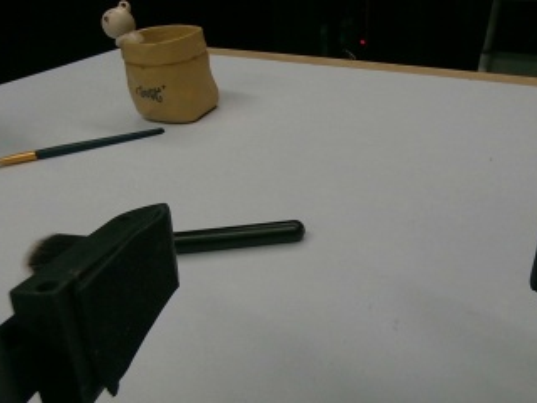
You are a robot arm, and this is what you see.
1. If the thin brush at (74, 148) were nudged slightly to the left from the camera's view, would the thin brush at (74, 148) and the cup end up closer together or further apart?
further apart
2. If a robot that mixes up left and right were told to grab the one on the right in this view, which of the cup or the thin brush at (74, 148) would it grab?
the thin brush
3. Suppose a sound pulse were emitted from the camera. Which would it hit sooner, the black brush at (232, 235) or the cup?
the black brush
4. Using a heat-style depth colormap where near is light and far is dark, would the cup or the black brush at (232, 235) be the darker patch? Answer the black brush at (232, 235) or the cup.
the cup
